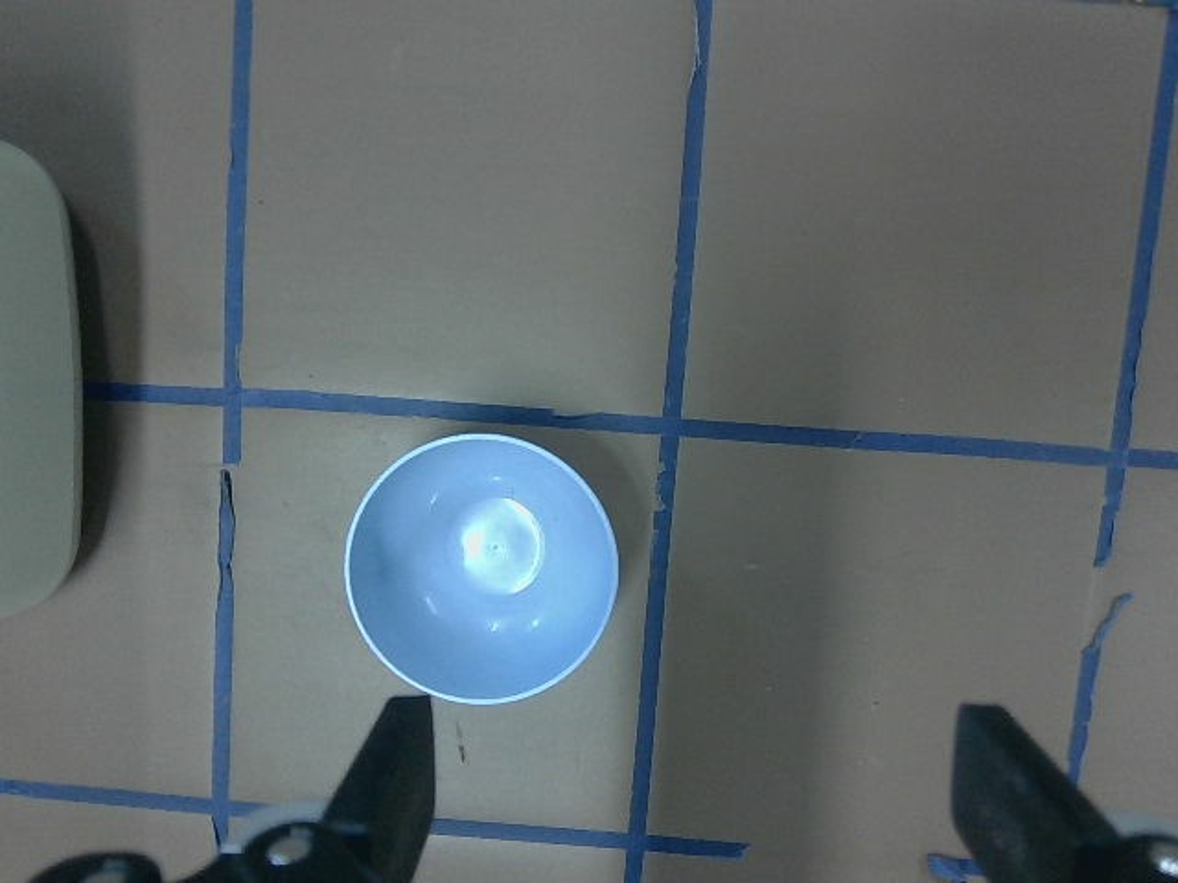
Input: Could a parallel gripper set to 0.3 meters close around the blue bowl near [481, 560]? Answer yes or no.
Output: Yes
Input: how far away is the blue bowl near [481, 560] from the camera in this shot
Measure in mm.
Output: 472 millimeters
